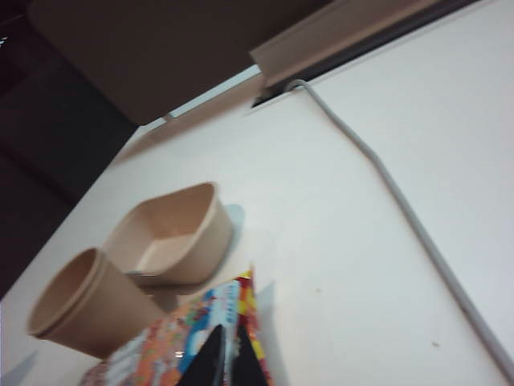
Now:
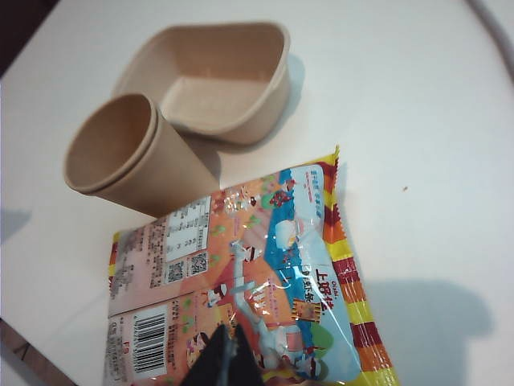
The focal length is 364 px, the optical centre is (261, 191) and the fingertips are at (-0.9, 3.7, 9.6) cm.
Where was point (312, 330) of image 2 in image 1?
out of view
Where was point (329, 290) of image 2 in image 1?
out of view
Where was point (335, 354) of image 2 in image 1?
out of view
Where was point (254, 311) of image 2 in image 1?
out of view
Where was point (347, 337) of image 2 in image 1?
out of view
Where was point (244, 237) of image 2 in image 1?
[165, 354]
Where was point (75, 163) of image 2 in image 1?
[38, 314]
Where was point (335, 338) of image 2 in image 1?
out of view
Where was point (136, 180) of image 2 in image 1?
[80, 320]
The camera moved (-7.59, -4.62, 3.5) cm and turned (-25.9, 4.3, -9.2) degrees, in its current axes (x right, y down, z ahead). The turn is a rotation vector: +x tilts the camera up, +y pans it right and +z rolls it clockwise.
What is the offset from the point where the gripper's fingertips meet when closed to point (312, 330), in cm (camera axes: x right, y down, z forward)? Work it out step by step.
Match in image 1: out of view, so can't triangulate
Depth by eye ≈ 17.6 cm
Right of the camera = (x - centre x) · depth / focal length = (312 - 261) · 17.6 / 364 = 2.5 cm
Down from the camera = (y - centre y) · depth / focal length = (330 - 191) · 17.6 / 364 = 6.7 cm
Offset = (right, down, depth) - fingertips = (2.5, 6.7, 17.6) - (-0.9, 3.7, 9.6) = (3.4, 3.0, 8.0) cm
Would the fingertips close on that exact spot? no
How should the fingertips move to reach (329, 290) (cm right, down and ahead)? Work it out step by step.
Match in image 1: out of view, so can't triangulate
Depth by eye ≈ 18.4 cm
Right of the camera = (x - centre x) · depth / focal length = (329 - 261) · 18.4 / 364 = 3.4 cm
Down from the camera = (y - centre y) · depth / focal length = (290 - 191) · 18.4 / 364 = 5.0 cm
Offset = (right, down, depth) - fingertips = (3.4, 5.0, 18.4) - (-0.9, 3.7, 9.6) = (4.3, 1.3, 8.8) cm
Would the fingertips close on that exact spot? no
